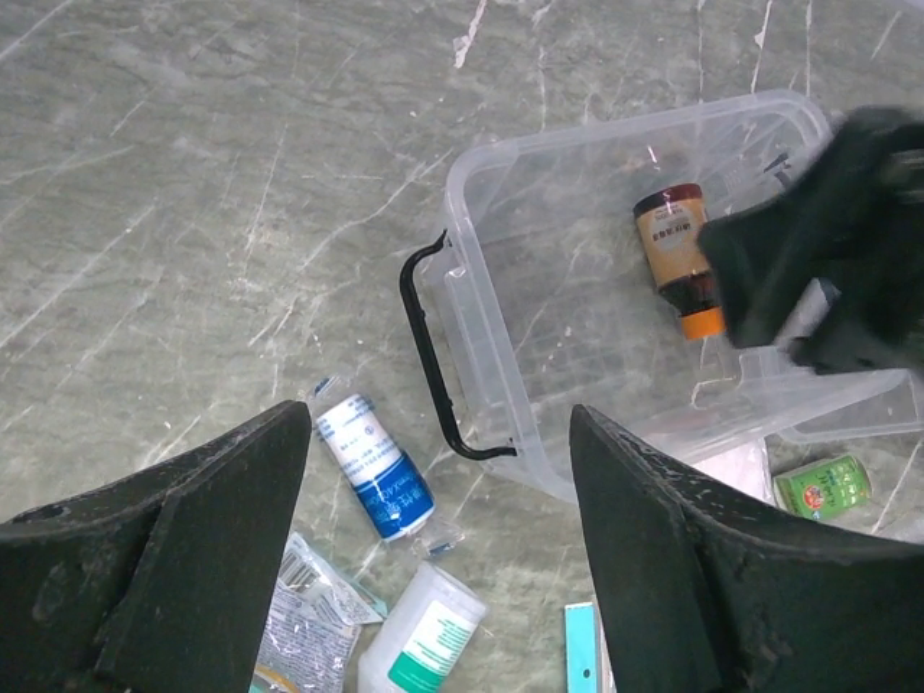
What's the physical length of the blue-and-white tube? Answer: Approx. 3.1 in.
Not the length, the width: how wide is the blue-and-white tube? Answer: Approx. 1.3 in.
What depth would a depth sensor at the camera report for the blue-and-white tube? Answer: Approx. 12.2 in.
